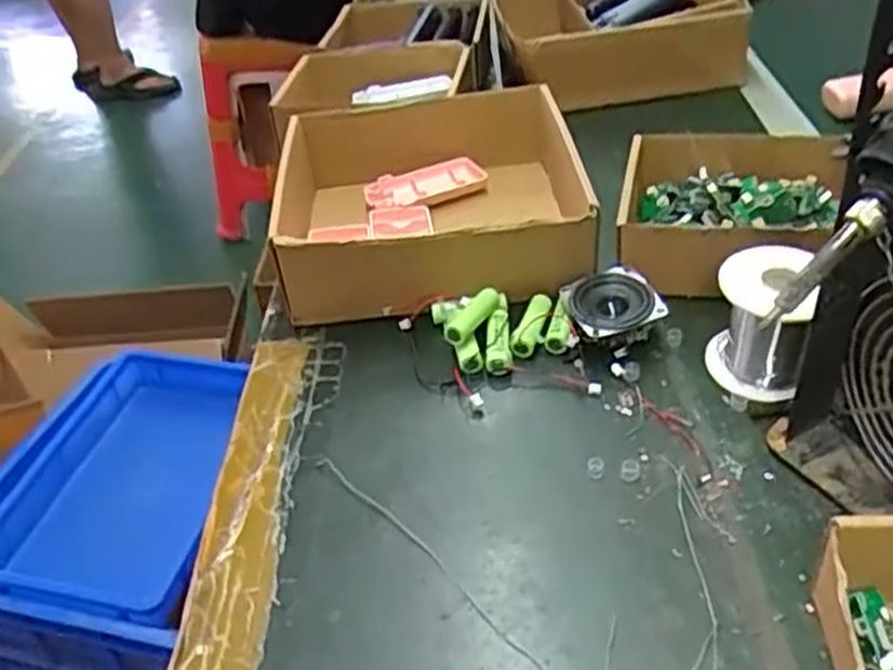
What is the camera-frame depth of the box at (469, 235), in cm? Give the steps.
Edge pixels: (267, 231), (594, 188)
True size across the line of sight ≈ 24.7 cm
Size in the image = sqrt((594 - 267)^2 + (231 - 188)^2) = 330 px
Focal length ≈ 850 px
Distance from the camera = focal length * true size / size in the image = 850 * 24.7 / 330 = 63.6 cm
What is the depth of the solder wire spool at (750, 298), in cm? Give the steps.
Edge pixels: (774, 244), (748, 401)
True size across the line of sight ≈ 8.9 cm
Size in the image = sqrt((774 - 748)^2 + (401 - 244)^2) = 159 px
Distance from the camera = focal length * true size / size in the image = 850 * 8.9 / 159 = 47.6 cm
